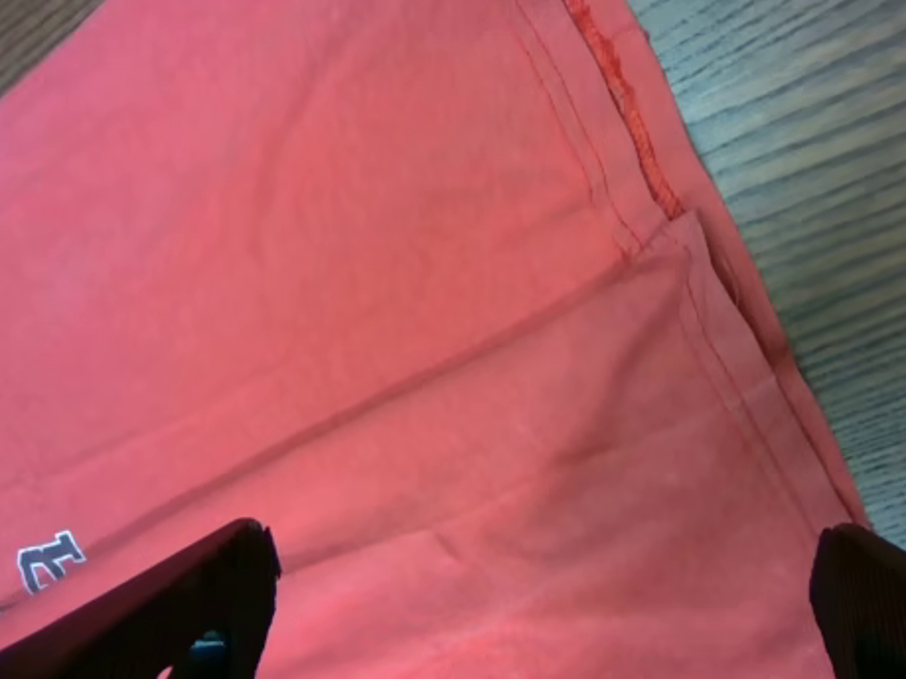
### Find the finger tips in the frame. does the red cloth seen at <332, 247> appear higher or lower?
Higher

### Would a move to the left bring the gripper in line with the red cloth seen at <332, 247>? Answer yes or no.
Yes

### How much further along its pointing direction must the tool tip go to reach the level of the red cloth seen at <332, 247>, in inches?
Around 6.4 inches

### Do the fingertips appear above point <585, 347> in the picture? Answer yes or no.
No

